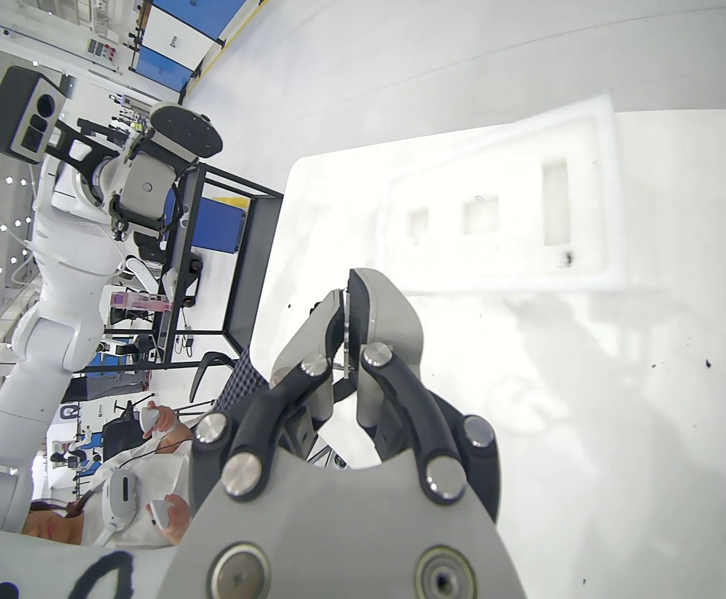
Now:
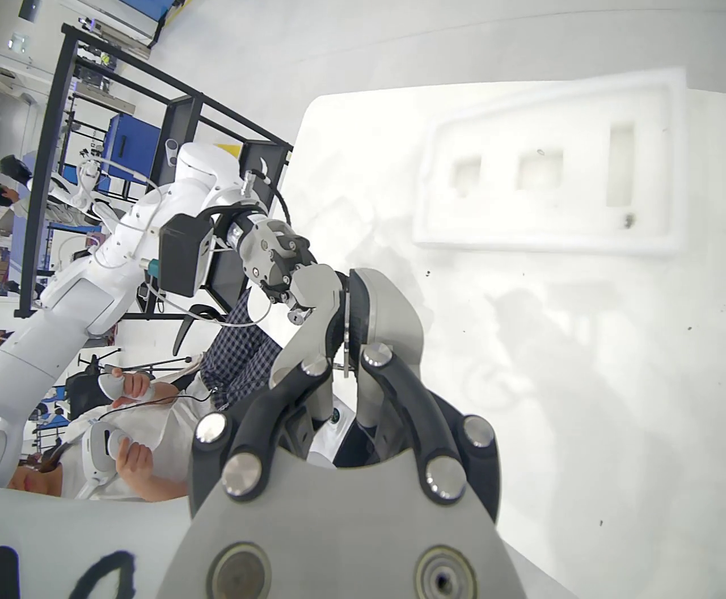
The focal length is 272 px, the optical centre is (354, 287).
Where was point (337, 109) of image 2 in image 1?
[314, 169]
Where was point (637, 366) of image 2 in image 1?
[603, 410]
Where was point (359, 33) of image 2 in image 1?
[349, 86]
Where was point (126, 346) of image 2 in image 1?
[159, 391]
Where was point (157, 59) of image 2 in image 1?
hidden
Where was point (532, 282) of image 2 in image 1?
[489, 324]
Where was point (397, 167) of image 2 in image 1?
[364, 218]
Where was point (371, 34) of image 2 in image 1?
[359, 86]
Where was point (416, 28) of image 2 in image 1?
[398, 75]
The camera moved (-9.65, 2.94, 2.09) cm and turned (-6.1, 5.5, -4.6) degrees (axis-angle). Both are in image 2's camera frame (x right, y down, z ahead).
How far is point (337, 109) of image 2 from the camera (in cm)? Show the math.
Match in image 1: (314, 169)
Lens distortion: small
Corrected for the turn = (314, 169) rotated by (6.1, -5.5, 4.6) degrees = (295, 126)
Shift in x = 295 - 337 = -42 px
Pixels from centre = 295 - 354 = -59 px
Depth = (focal length * move right - pixels from centre * move ahead) / shift = (272 * (-9.65) - (-59) * 2.09) / (-42) = (-2624.8 - (-123.31)) / (-42) = -2501.49 / (-42) = 59.6 cm
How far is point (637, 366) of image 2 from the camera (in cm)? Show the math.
Match in image 1: (603, 410)
Lens distortion: too large to triangulate
Depth by eye ~ 27.9 cm
